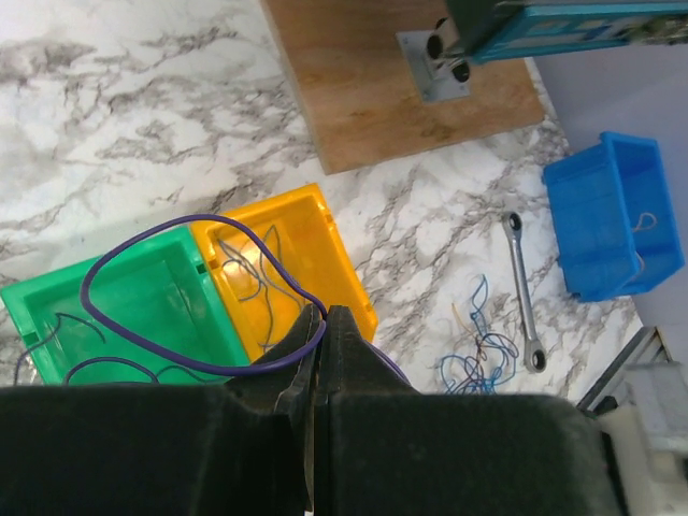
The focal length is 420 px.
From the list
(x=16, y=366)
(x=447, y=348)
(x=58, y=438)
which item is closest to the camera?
(x=58, y=438)

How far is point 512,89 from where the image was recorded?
0.661 m

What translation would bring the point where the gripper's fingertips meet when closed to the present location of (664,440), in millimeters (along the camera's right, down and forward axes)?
(139, 55, 25)

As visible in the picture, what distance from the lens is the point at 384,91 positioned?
1.714 feet

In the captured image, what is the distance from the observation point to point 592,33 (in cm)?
25.3

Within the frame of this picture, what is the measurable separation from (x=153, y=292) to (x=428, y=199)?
348 mm

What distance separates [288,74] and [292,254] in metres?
0.203

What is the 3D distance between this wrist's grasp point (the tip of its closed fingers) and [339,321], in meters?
0.025

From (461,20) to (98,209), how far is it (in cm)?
31.6

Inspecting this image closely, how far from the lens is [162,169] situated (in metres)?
0.388

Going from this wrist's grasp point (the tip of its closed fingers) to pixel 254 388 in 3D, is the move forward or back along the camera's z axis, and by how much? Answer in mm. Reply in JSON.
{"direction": "back", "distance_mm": 73}

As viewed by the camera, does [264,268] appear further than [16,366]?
Yes

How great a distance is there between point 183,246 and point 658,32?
1.205 ft

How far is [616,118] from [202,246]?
0.708 meters

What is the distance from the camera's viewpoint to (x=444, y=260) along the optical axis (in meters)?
0.544

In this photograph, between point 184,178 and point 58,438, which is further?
point 184,178

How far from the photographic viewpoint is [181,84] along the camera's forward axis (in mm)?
409

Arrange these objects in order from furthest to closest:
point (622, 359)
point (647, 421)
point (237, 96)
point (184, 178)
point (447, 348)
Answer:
1. point (622, 359)
2. point (447, 348)
3. point (237, 96)
4. point (184, 178)
5. point (647, 421)

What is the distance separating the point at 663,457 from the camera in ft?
0.578

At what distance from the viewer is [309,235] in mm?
403

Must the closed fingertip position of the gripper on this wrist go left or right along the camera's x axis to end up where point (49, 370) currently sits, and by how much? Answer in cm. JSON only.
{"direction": "left", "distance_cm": 17.7}

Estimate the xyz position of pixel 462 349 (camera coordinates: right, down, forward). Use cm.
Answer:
(14.8, 11.1, 53.6)

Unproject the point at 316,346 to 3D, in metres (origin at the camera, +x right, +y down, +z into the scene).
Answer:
(-0.007, 0.020, 0.103)

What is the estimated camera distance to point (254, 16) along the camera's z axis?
463 millimetres

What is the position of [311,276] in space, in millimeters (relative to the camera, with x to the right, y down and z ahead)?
(-37, 14, 432)

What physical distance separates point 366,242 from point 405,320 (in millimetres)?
104
